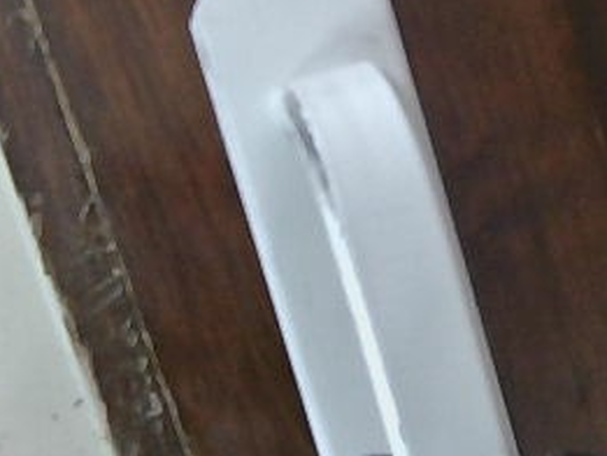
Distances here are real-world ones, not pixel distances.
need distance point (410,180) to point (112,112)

0.064m

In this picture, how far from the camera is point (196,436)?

0.190m

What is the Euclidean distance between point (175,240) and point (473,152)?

0.050m

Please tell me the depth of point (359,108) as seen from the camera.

0.133m

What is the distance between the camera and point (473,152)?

0.173m

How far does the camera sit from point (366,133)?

0.132m

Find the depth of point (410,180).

0.132m

